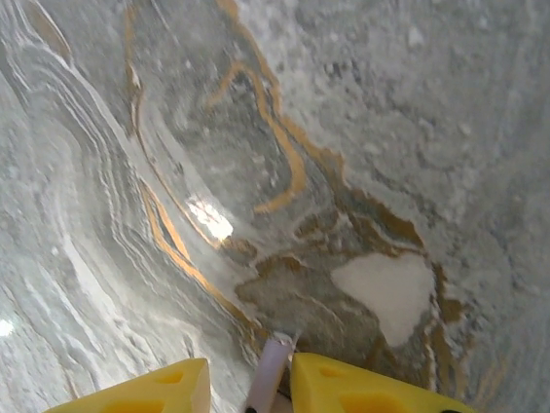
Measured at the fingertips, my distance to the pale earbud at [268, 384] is 0.2 in.
